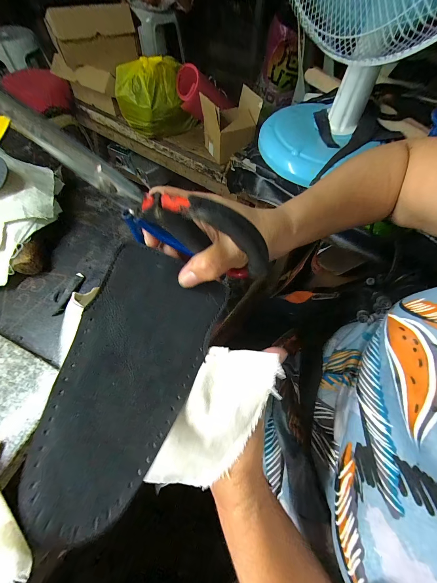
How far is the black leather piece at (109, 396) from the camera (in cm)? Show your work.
Edge pixels: (172, 260), (48, 550)
Real size ≈ 20.4 cm
Apparent size = √((172 - 48)² + (550 - 260)²) = 315 px
Focal length ≈ 240 px
Distance = focal length × real size / apparent size = 240 × 20.4 / 315 = 15.5 cm
